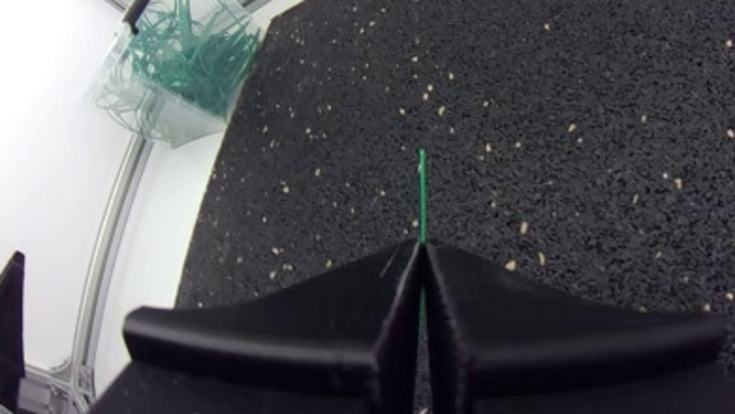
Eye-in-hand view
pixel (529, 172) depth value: 7.9 inches.
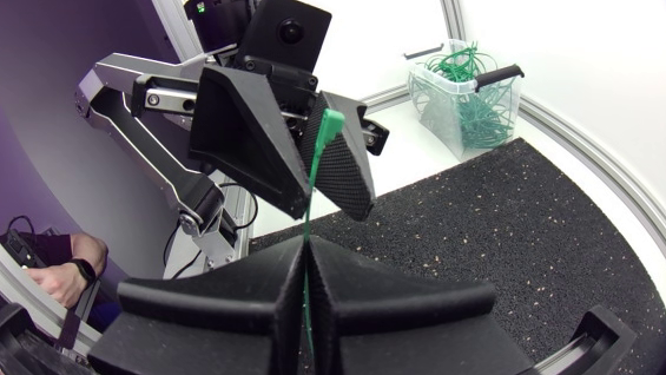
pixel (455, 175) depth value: 17.7 inches.
